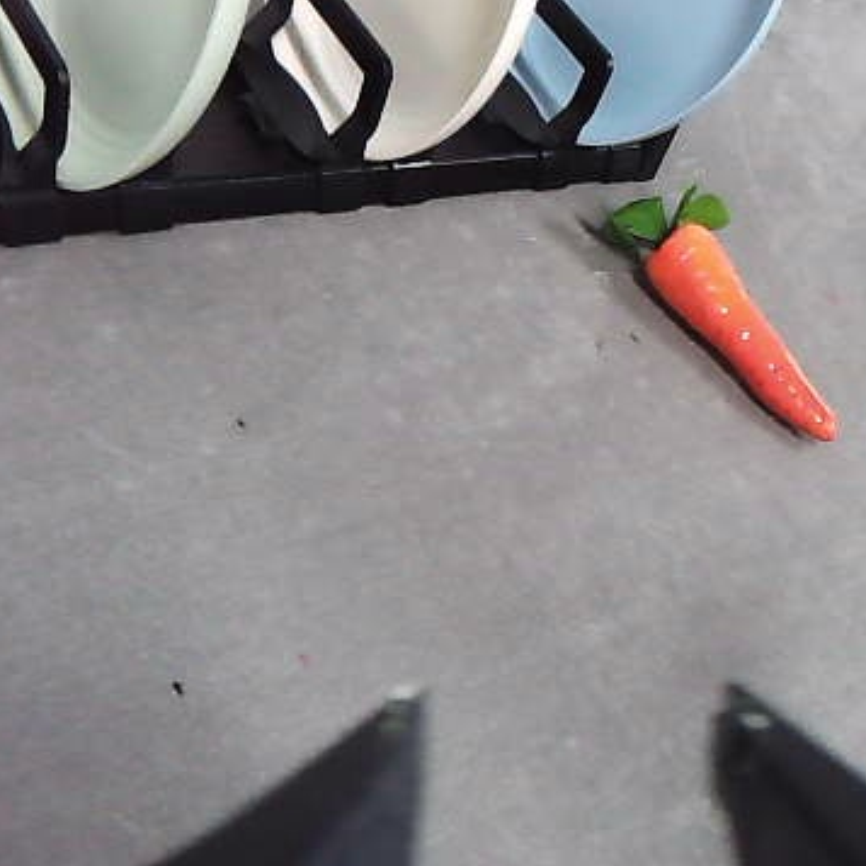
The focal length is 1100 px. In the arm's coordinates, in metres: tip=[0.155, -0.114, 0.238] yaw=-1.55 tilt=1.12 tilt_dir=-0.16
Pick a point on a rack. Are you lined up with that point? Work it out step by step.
Rack: pixel (149, 183)
Spot straight below the gripper: below the image
Gap right in the image ≈ -0.124 m
Gap up in the image ≈ 0.363 m
Image right, in the arm's axes = (cos(yaw), sin(yaw)) = (cos(-1.55), sin(-1.55)) = (0.021, -1.000)
Image up, in the arm's axes = (-sin(yaw), cos(yaw)) = (1.000, 0.021)
Move = gap right × image right + gap up × image up = -0.124 × (0.021, -1.000) + 0.363 × (1.000, 0.021) = (0.360, 0.132) m
New position = tip + move = (0.155, -0.114) + (0.360, 0.132) = (0.515, 0.018) m
Length of the move = √(0.360² + 0.132²) = 0.383 m
Lined up (within 0.02 m)? 0.383 ≥ 0.02, so no
